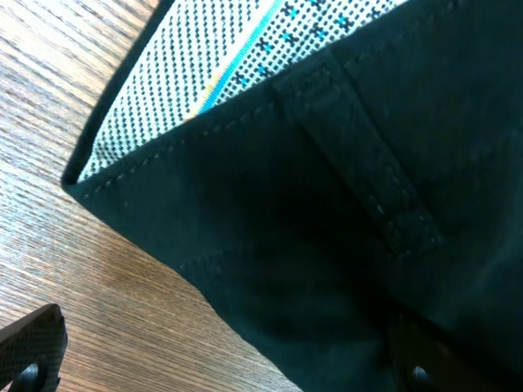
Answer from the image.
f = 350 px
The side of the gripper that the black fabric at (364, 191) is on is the right.
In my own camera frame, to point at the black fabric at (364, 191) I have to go up.
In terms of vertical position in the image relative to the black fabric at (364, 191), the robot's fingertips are further down.
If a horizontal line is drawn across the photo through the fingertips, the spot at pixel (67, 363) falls below it.
